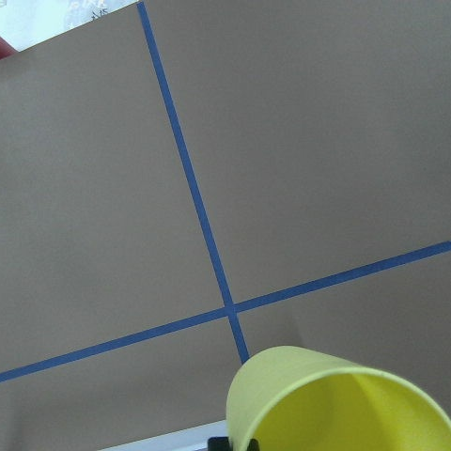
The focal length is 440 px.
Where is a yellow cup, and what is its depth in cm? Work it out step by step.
Position in the image: (372, 418)
Opposite edges: (227, 398), (431, 398)
Apparent span = 431 − 227 = 204 px
Actual span ≈ 9.4 cm
Depth = focal length × actual span / apparent span = 440 × 9.4 / 204 = 20.3 cm
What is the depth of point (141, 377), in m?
0.477
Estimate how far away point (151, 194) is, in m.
0.505
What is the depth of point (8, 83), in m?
0.565
